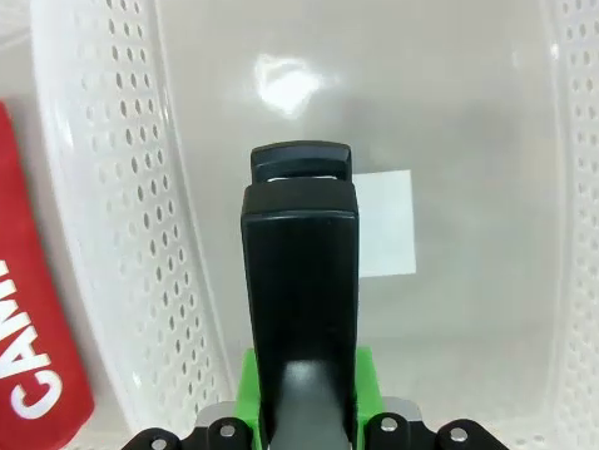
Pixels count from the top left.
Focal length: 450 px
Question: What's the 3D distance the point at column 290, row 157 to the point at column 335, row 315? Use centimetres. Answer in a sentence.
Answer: A string stretched from the point at column 290, row 157 to the point at column 335, row 315 would measure 5.0 cm.

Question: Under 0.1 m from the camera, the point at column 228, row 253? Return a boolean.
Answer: False

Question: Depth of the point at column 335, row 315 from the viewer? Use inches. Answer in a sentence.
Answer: The camera is separated from the point at column 335, row 315 by 4.2 in.

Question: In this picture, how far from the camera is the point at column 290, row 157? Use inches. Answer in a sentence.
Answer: Relative to the camera, the point at column 290, row 157 sits at a depth of 5.2 in.

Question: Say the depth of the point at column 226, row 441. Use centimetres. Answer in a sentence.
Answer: The depth of the point at column 226, row 441 is 9.8 cm.

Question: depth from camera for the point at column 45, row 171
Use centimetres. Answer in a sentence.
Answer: The point at column 45, row 171 has a depth from the camera of 22.3 cm.

